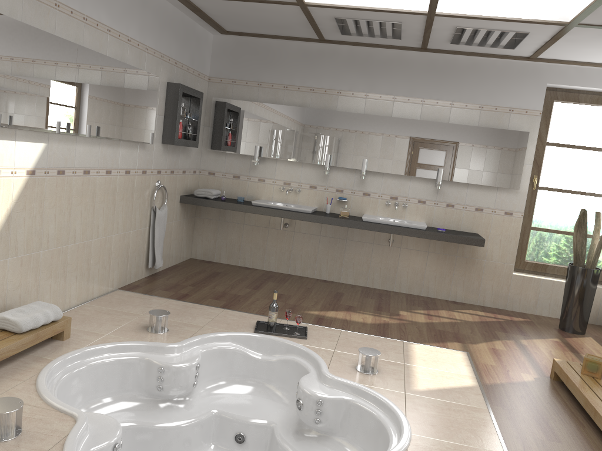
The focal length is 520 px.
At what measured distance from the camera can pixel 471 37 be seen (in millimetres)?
4934

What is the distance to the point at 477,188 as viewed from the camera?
5.58 meters

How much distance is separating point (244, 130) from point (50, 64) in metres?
2.82

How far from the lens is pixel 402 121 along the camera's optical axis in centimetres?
556

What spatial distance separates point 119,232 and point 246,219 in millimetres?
1840

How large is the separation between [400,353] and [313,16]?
117 inches

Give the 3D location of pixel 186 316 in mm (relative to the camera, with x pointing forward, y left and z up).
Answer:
(4111, 906, -716)

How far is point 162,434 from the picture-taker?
3.24 metres

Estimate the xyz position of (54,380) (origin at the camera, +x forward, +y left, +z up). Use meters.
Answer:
(2.90, 1.37, -0.86)

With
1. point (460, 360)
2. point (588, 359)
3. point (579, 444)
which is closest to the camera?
point (579, 444)

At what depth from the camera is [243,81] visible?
592 centimetres

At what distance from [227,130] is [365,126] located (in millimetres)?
1560

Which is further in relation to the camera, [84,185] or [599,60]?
[599,60]

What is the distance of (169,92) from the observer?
4974mm

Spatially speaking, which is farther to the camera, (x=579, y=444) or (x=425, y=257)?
(x=425, y=257)

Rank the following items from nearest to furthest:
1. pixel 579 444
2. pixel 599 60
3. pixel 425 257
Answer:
pixel 579 444 → pixel 599 60 → pixel 425 257

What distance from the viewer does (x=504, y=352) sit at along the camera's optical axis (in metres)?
4.20

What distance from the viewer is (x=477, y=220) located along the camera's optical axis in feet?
18.4

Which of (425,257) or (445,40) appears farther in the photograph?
(425,257)

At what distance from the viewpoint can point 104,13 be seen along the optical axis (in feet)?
12.6

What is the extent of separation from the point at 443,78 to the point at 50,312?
14.3 feet

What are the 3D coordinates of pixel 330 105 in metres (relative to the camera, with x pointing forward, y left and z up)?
(5.77, -0.33, 1.32)

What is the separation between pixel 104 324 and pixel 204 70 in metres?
3.26
